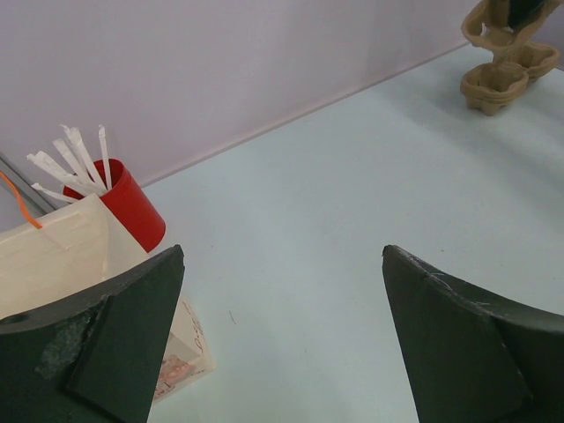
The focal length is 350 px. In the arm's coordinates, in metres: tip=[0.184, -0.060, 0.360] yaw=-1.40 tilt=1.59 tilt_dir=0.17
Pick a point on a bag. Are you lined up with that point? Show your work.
Bag: pixel (81, 247)
Where the gripper would land if lowered vertically: (340, 415)
Error right in the image ≈ -0.250 m
Error up in the image ≈ 0.132 m
Image right, in the arm's axes = (cos(yaw), sin(yaw)) = (cos(-1.40), sin(-1.40)) = (0.170, -0.985)
Image up, in the arm's axes = (-sin(yaw), cos(yaw)) = (0.985, 0.170)
Move = error right × image right + error up × image up = -0.250 × (0.170, -0.985) + 0.132 × (0.985, 0.170) = (0.088, 0.269) m
Target = tip + move = (0.184, -0.060) + (0.088, 0.269) = (0.272, 0.209) m
Length of the move = √(0.088² + 0.269²) = 0.283 m
Lined up (within 0.02 m)? 0.283 ≥ 0.02, so no
